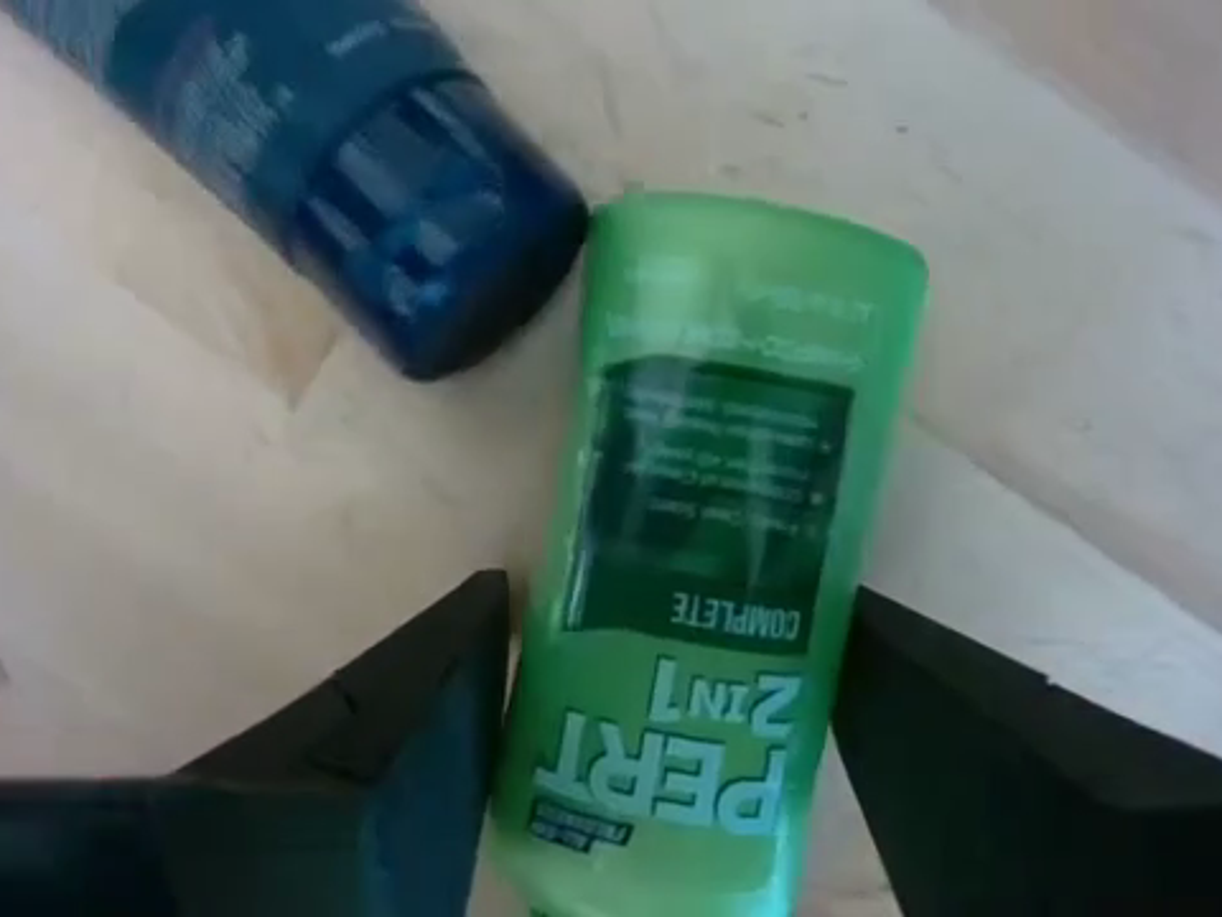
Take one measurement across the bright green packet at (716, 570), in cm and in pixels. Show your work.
Physical span ≈ 3.4 cm
Endpoints: (549, 542), (853, 593)
Apparent span = √((853 − 549)² + (593 − 542)²) = 308 px
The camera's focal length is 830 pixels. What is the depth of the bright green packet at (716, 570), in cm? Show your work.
Depth = focal length × physical span / apparent span = 830 × 3.4 / 308 = 9.2 cm
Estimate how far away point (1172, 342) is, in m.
0.12
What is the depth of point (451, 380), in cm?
12.6
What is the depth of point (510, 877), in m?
0.09
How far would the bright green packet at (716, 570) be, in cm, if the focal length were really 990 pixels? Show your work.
Depth = focal length × physical span / apparent span = 990 × 3.4 / 308 = 10.9 cm
